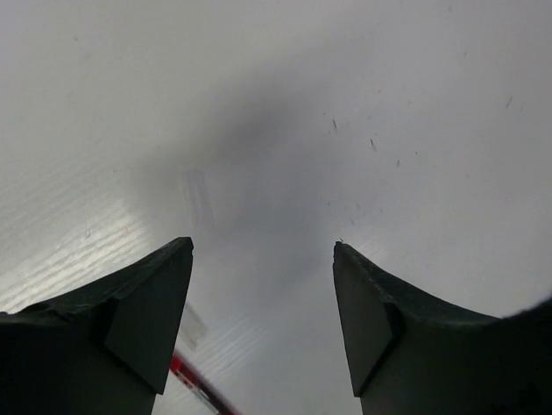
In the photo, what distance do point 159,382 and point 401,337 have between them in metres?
0.082

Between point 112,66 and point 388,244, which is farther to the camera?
point 388,244

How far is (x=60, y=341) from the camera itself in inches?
2.35

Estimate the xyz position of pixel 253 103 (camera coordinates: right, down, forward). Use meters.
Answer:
(-0.016, -0.075, 0.251)

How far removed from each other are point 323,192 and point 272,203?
0.043 m

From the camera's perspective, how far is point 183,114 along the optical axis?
0.784 ft

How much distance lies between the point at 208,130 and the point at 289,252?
109 mm

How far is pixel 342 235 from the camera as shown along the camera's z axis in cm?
27.8

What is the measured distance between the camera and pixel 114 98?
0.226m

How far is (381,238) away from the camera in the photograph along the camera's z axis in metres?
0.288

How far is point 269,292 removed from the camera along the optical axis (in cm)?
26.5

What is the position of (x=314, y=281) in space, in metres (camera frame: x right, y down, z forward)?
(0.031, 0.059, 0.275)

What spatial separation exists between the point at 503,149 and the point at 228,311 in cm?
28.4

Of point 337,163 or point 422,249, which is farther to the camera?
point 422,249

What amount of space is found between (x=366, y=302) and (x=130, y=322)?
63mm

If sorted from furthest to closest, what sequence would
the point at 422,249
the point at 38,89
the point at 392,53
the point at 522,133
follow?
1. the point at 522,133
2. the point at 422,249
3. the point at 392,53
4. the point at 38,89

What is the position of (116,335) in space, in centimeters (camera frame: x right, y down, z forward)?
(-3.8, 3.0, 8.0)

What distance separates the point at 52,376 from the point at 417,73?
0.310 m

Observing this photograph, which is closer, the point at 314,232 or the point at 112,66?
the point at 112,66

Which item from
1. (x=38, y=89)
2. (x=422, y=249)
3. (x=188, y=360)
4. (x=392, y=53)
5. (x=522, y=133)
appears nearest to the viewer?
(x=38, y=89)

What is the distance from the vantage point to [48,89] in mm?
216

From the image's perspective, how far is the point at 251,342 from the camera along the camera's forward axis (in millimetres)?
264

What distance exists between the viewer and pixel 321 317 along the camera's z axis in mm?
278
